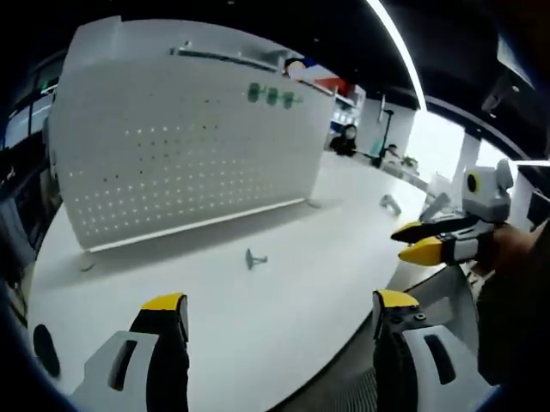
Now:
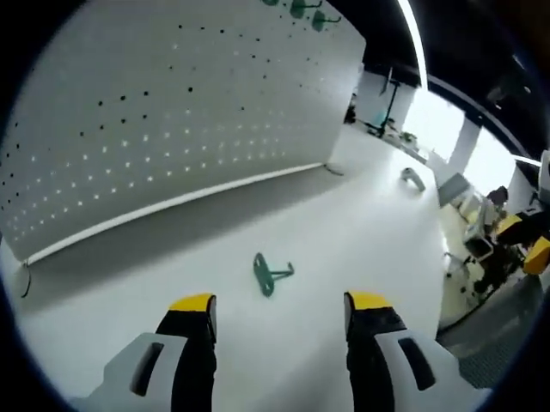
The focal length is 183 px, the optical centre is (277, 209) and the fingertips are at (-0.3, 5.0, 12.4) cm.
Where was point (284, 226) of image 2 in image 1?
[266, 239]
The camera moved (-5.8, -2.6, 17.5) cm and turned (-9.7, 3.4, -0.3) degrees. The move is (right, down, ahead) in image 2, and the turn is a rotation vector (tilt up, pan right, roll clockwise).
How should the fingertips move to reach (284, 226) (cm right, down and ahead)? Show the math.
In image 1: (266, 239)
Lens distortion: small
Corrected for the turn = (266, 239) rotated by (9.7, -3.4, 0.3) degrees = (255, 208)
Disparity in x = 255 - 284 = -29 px
Pixels from centre = 255 - 277 = -22 px
Depth = (focal length * move right - pixels from centre * move ahead) / disparity = (183 * (-5.8) - (-22) * 17.5) / (-29) = (-1061.4 - (-385)) / (-29) = -676.4 / (-29) = 23.3 cm
Right of the camera = (x - centre x) * depth / focal length = (284 - 277) * 23.3 / 183 = 0.9 cm
Down from the camera = (y - centre y) * depth / focal length = (226 - 209) * 23.3 / 183 = 2.2 cm
Offset = (right, down, depth) - fingertips = (0.9, 2.2, 23.3) - (-0.3, 5.0, 12.4) = (1.2, -2.8, 10.9) cm
Between the fingers? no
